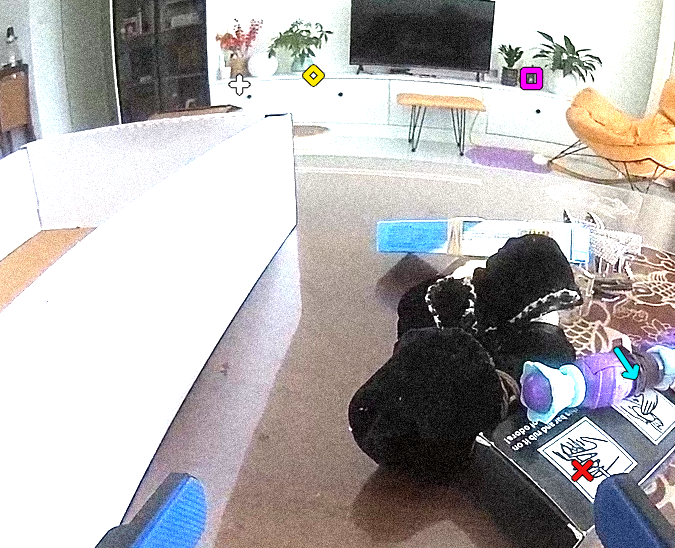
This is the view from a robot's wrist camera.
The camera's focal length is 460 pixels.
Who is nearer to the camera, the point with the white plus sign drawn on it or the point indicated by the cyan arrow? point indicated by the cyan arrow
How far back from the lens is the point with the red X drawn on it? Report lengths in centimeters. 13.4
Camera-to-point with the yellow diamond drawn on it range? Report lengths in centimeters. 264.5
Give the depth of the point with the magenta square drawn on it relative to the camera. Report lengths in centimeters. 244.5
